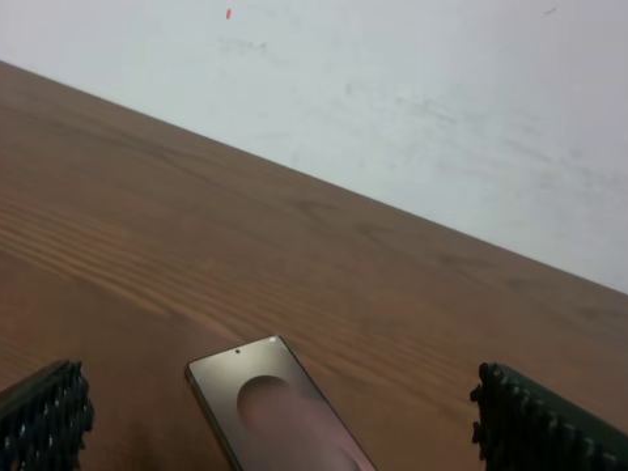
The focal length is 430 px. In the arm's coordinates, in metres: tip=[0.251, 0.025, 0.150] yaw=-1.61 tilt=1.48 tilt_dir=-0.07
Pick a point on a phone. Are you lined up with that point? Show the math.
Phone: pixel (281, 432)
Going straight down, the gripper lands: below the picture
Offset right in the picture ≈ 0.044 m
Offset up in the picture ≈ 0.095 m
Picture right, in the arm's axes = (cos(yaw), sin(yaw)) = (cos(-1.61), sin(-1.61)) = (-0.039, -0.999)
Picture up, in the arm's axes = (-sin(yaw), cos(yaw)) = (0.999, -0.039)
Move = offset right * picture right + offset up * picture up = 0.044 * (-0.039, -0.999) + 0.095 * (0.999, -0.039) = (0.093, -0.048) m
Target = tip + move = (0.251, 0.025) + (0.093, -0.048) = (0.344, -0.023) m
Distance to move = sqrt(0.093^2 + (-0.048)^2) = 0.105 m
Lined up (within 0.02 m)? 0.105 >= 0.02, so no
